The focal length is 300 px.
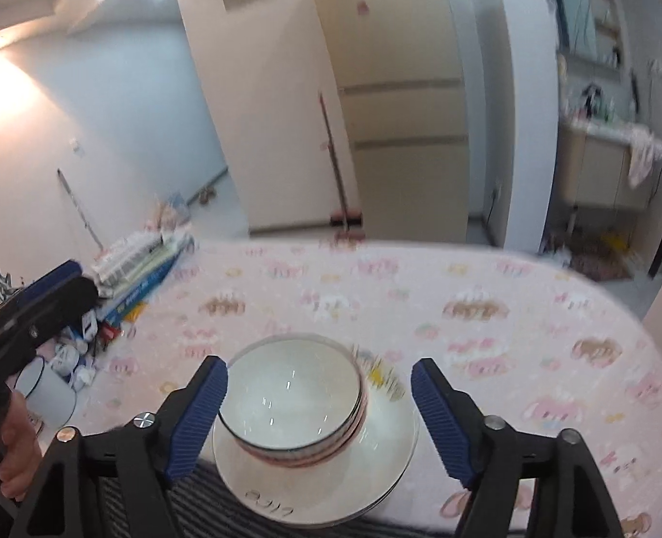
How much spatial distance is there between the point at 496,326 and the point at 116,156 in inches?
117.28

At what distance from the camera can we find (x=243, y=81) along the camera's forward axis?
148.0 centimetres

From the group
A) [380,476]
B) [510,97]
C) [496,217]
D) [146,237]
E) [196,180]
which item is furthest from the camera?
[196,180]

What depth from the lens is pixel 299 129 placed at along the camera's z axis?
5.361 feet

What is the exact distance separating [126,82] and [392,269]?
3.17 metres

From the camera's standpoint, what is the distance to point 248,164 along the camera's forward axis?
6.057 ft

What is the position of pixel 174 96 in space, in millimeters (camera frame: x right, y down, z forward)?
(-1758, -2011, 2643)

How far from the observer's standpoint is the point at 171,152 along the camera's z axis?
275.2cm

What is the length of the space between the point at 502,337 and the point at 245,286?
0.43 metres

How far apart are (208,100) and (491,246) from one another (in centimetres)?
199.8

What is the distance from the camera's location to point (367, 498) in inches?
7.43

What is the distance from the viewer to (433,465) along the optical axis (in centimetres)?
23.7

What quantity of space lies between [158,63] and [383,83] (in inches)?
115.70

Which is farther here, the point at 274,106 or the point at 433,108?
the point at 274,106

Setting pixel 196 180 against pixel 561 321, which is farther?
pixel 196 180

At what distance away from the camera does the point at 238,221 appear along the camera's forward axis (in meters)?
2.48

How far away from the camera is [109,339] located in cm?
45.9

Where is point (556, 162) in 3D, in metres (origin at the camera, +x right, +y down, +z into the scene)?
(1.182, -0.567, 1.144)

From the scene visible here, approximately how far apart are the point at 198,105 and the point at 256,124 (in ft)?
7.08

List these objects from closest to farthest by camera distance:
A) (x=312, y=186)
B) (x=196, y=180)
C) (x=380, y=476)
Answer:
(x=380, y=476) → (x=312, y=186) → (x=196, y=180)

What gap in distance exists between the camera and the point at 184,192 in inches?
119.43

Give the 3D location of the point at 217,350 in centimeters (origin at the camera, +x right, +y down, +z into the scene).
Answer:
(-16.9, 12.1, 41.2)

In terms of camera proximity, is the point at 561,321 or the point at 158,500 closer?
the point at 158,500
